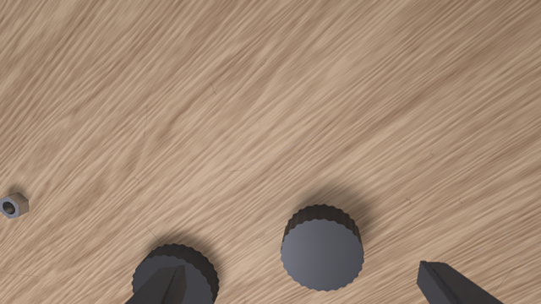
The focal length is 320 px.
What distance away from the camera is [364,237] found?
0.652ft

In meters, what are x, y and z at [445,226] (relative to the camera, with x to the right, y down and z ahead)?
(0.104, 0.045, 0.189)

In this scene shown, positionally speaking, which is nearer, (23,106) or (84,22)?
(84,22)

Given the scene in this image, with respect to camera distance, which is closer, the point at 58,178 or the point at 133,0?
the point at 133,0

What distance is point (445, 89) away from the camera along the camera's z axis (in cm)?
16.8

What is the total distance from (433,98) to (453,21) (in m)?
0.039

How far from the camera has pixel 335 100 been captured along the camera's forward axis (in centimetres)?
17.9

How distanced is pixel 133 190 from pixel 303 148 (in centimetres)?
12.0

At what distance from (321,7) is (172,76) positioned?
0.094 metres

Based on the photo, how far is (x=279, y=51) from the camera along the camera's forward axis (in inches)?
6.94

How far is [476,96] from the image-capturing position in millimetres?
167

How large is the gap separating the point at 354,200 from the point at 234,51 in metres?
0.113

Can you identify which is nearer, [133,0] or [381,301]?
[133,0]

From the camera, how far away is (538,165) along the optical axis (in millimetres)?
171

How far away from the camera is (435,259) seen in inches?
7.69

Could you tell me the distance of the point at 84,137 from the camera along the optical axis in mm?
211

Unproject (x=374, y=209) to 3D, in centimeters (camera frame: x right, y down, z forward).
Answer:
(6.3, 3.5, 19.3)

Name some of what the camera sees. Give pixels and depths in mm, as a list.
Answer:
- nut (13, 205): 225 mm
- cap (322, 248): 183 mm
